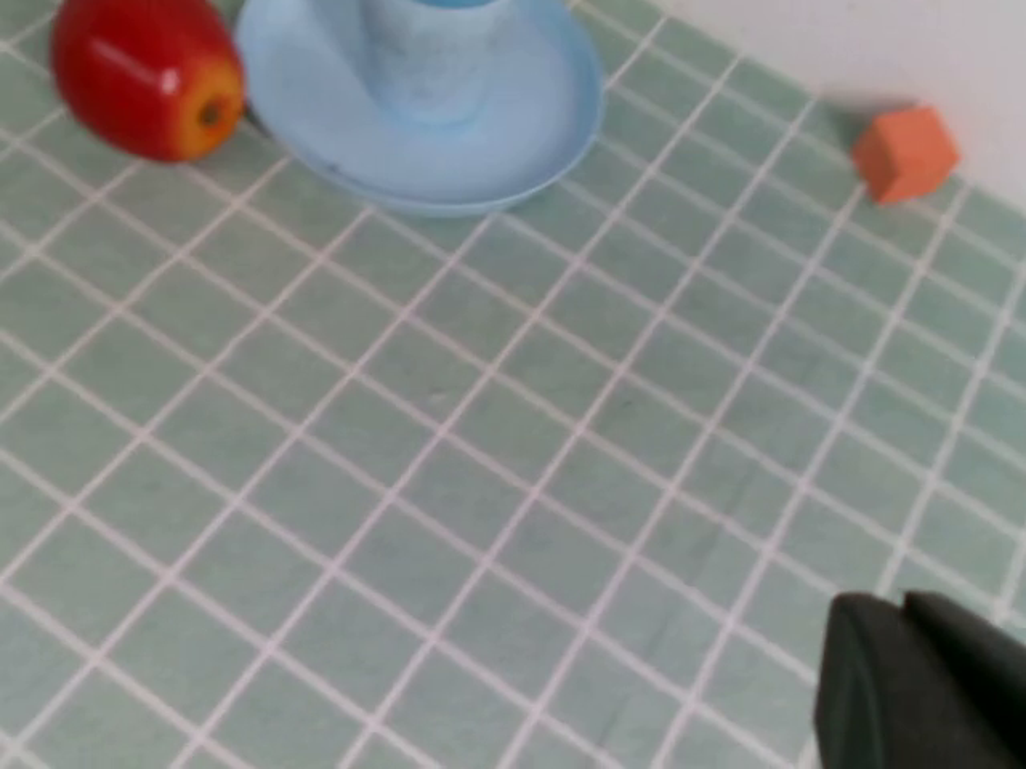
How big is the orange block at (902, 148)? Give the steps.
True size ~ 5.0 cm
Endpoints: (885, 114), (924, 193)
Size in pixels = sqrt((924 - 885)**2 + (193 - 114)**2) = 88 px
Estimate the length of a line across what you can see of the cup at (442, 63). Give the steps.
True size ~ 6.4 cm
Endpoints: (366, 63), (492, 63)
Size in pixels = 492 - 366 = 126 px
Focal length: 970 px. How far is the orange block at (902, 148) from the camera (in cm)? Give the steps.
Distance = focal length * true size / size in pixels = 970 * 5.0 / 88 = 55.1 cm
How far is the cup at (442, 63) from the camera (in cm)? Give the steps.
Distance = focal length * true size / size in pixels = 970 * 6.4 / 126 = 49.3 cm
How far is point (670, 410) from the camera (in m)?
0.451
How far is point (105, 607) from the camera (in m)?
0.367
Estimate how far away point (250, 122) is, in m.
0.481
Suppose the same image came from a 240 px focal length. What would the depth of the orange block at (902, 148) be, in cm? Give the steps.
Distance = focal length * true size / size in pixels = 240 * 5.0 / 88 = 13.6 cm
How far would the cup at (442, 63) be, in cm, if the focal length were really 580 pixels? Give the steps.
Distance = focal length * true size / size in pixels = 580 * 6.4 / 126 = 29.5 cm
